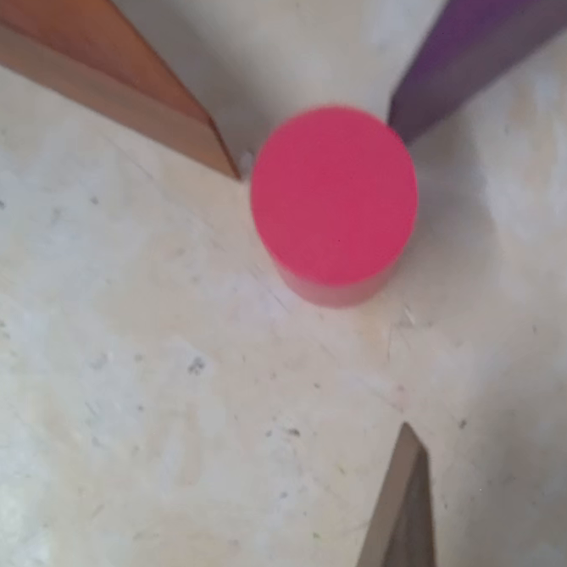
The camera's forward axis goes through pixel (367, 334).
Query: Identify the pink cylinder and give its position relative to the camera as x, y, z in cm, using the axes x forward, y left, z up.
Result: [10.5, 0.6, 3.0]
